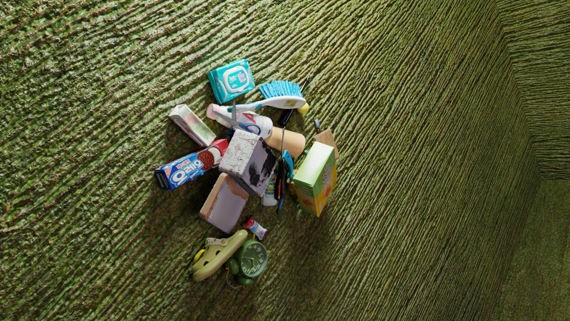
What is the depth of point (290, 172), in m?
1.214
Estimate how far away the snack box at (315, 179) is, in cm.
131.0
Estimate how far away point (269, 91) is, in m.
1.171
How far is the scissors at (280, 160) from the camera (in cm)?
122.2
